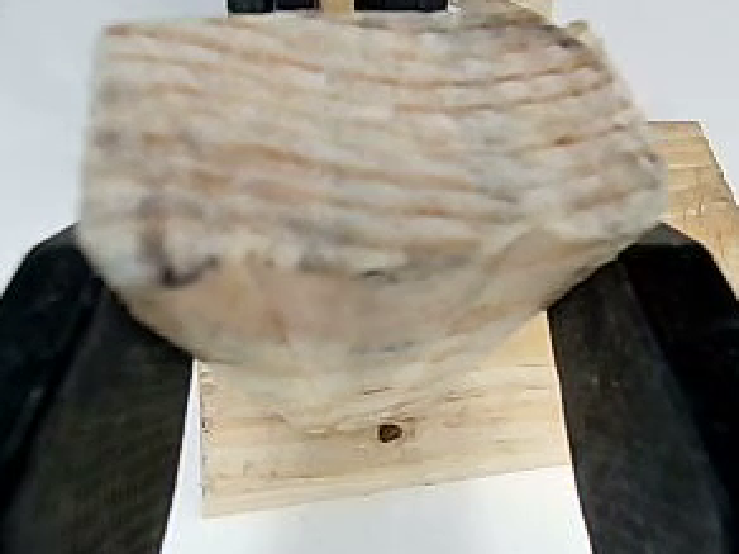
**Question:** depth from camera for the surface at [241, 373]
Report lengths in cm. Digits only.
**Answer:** 8.0

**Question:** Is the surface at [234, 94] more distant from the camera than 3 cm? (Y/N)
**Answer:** Y

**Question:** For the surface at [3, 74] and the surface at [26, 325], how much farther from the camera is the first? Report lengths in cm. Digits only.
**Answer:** 24.4

